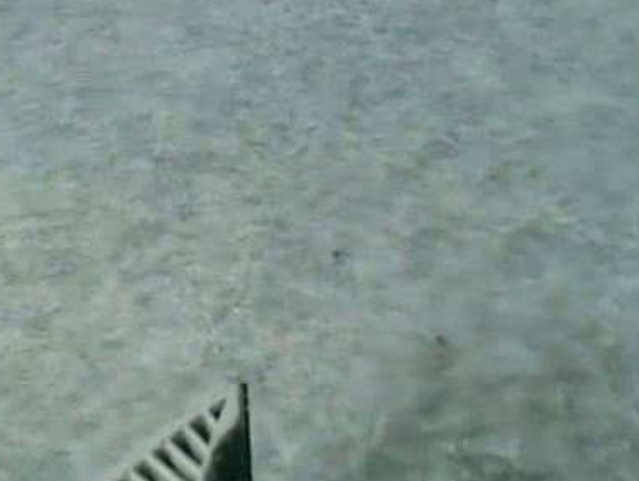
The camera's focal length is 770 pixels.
Query: What's the distance from my viewpoint to pixel <397, 231> in m? Roughly is fine.
Result: 0.25
Query: which one closer to camera, pixel <416, 440> or pixel <604, 5>?
Result: pixel <416, 440>
Query: Say how far pixel <55, 99> is from pixel <604, 5>. Answer in m. Roughly is fine.
Result: 0.21
